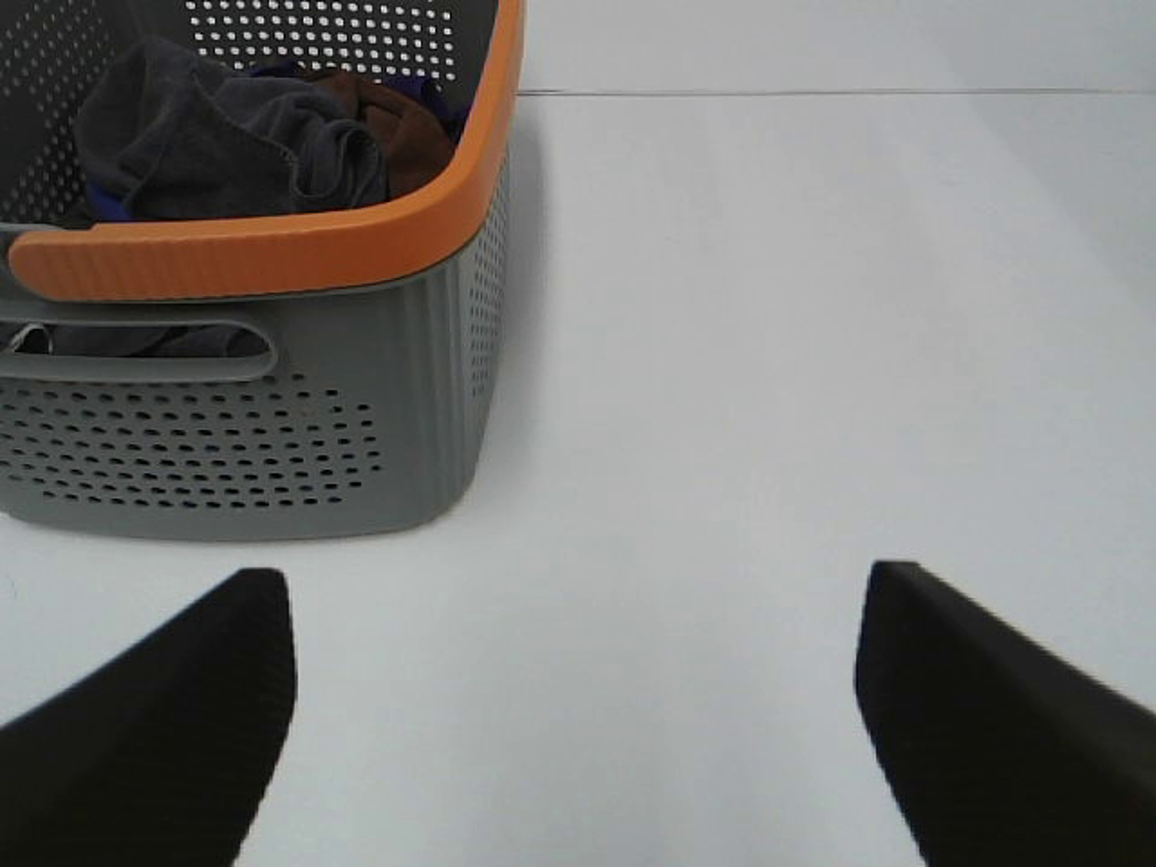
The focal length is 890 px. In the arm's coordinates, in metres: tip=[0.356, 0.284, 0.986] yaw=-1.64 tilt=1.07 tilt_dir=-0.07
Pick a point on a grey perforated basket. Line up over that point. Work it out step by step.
Grey perforated basket: at (271, 452)
Going straight down, the gripper lands: below the image
Gap right in the image ≈ -0.119 m
Gap up in the image ≈ 0.163 m
Image right, in the arm's axes = (cos(yaw), sin(yaw)) = (cos(-1.64), sin(-1.64)) = (-0.069, -0.998)
Image up, in the arm's axes = (-sin(yaw), cos(yaw)) = (0.998, -0.069)
Move = gap right × image right + gap up × image up = -0.119 × (-0.069, -0.998) + 0.163 × (0.998, -0.069) = (0.171, 0.108) m
Goal = tip + move = (0.356, 0.284) + (0.171, 0.108) = (0.527, 0.392) m
Distance to move = √(0.171² + 0.108²) = 0.202 m
Lined up already (within 0.02 m)? 0.202 ≥ 0.02, so no
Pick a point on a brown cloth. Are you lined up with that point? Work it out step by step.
Brown cloth: at (407, 121)
Going straight down, the gripper lands: below the image
Gap right in the image ≈ -0.089 m
Gap up in the image ≈ 0.388 m
Image right, in the arm's axes = (cos(yaw), sin(yaw)) = (cos(-1.64), sin(-1.64)) = (-0.069, -0.998)
Image up, in the arm's axes = (-sin(yaw), cos(yaw)) = (0.998, -0.069)
Move = gap right × image right + gap up × image up = -0.089 × (-0.069, -0.998) + 0.388 × (0.998, -0.069) = (0.393, 0.062) m
Goal = tip + move = (0.356, 0.284) + (0.393, 0.062) = (0.749, 0.346) m
Distance to move = √(0.393² + 0.062²) = 0.398 m
Lined up (within 0.02 m)? 0.398 ≥ 0.02, so no
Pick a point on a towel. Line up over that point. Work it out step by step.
Towel: at (215, 136)
Going straight down, the gripper lands: below the image
Gap right in the image ≈ -0.173 m
Gap up in the image ≈ 0.332 m
Image right, in the arm's axes = (cos(yaw), sin(yaw)) = (cos(-1.64), sin(-1.64)) = (-0.069, -0.998)
Image up, in the arm's axes = (-sin(yaw), cos(yaw)) = (0.998, -0.069)
Move = gap right × image right + gap up × image up = -0.173 × (-0.069, -0.998) + 0.332 × (0.998, -0.069) = (0.343, 0.150) m
Goal = tip + move = (0.356, 0.284) + (0.343, 0.150) = (0.699, 0.434) m
Distance to move = √(0.343² + 0.150²) = 0.374 m
Lined up already (within 0.02 m)? 0.374 ≥ 0.02, so no
